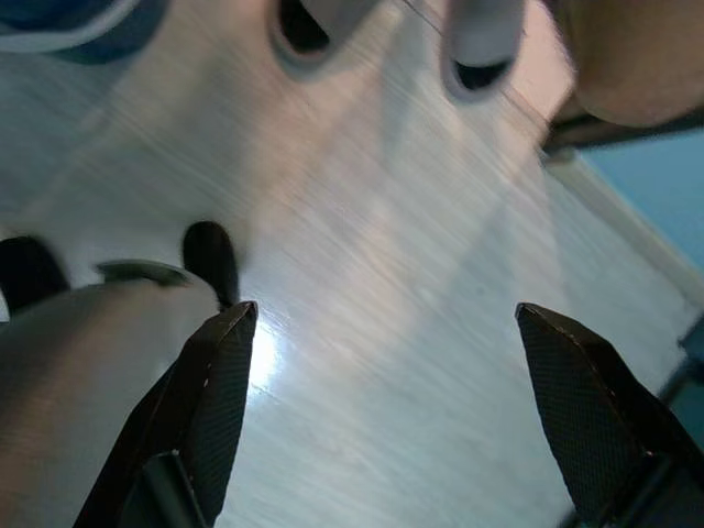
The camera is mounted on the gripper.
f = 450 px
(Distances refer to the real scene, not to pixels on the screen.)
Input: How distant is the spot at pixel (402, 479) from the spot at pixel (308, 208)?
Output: 18.3in
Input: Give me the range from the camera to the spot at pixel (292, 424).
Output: 26.4in
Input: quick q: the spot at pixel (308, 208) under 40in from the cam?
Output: Yes
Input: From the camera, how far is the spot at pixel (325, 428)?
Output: 26.9in
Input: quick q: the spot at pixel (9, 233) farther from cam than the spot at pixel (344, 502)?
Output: No
